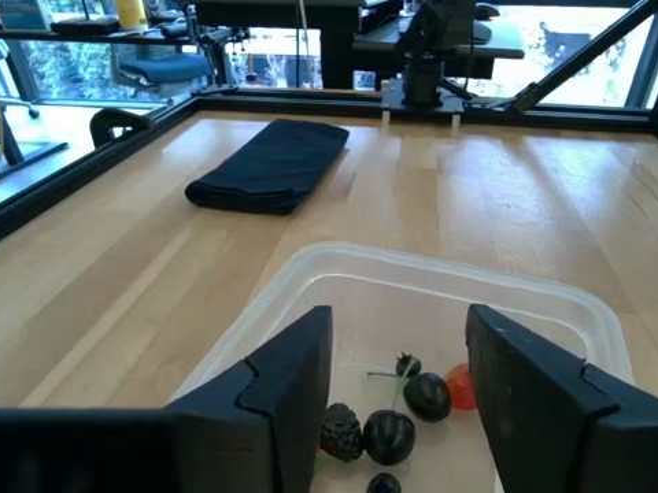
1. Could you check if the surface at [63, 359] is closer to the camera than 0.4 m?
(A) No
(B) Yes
B
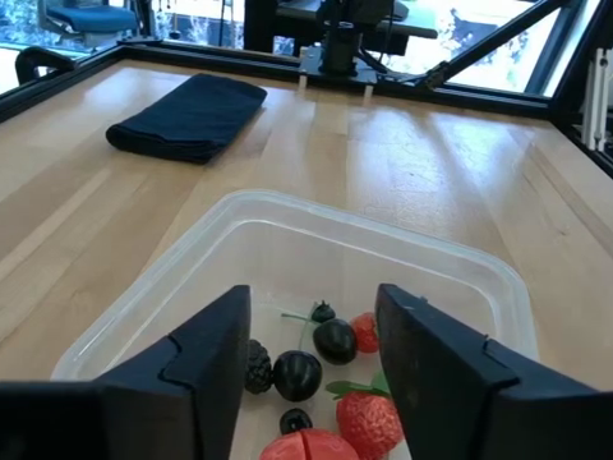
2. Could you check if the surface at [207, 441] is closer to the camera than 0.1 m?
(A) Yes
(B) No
A
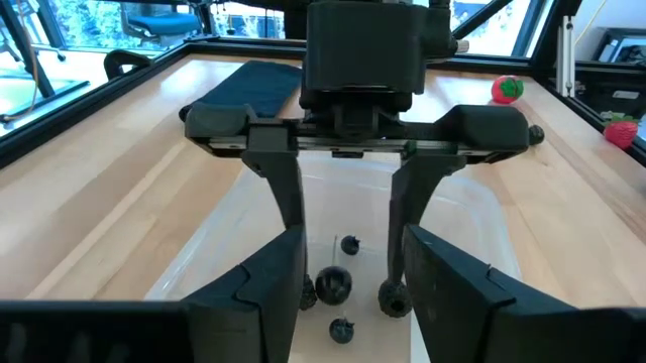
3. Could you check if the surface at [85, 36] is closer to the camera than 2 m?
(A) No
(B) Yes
A
